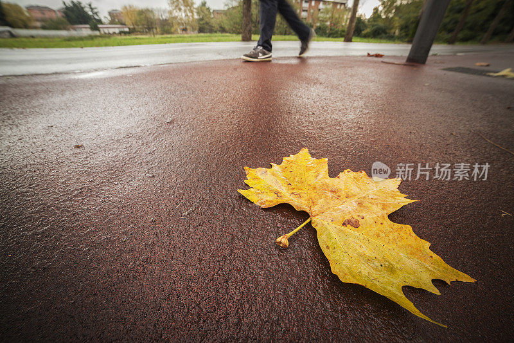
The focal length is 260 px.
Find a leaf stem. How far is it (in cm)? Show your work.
Position in the image: (285, 237)
Opposite edges: (278, 244), (311, 218)
Apparent size = sqrt((311 - 278)^2 + (244 - 218)^2) = 42 px
Actual size ≈ 3.3 cm
Distance from the camera = focal length * actual size / apparent size = 260 * 3.3 / 42 = 20.4 cm
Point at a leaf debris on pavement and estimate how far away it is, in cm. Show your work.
Position in the image: (353, 226)
Opposite edges: (245, 168), (475, 280)
Apparent size = sqrt((475 - 245)^2 + (280 - 168)^2) = 256 px
Actual size ≈ 20.3 cm
Distance from the camera = focal length * actual size / apparent size = 260 * 20.3 / 256 = 20.6 cm
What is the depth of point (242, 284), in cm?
18.0
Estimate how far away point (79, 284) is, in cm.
17.7
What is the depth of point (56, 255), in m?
0.193
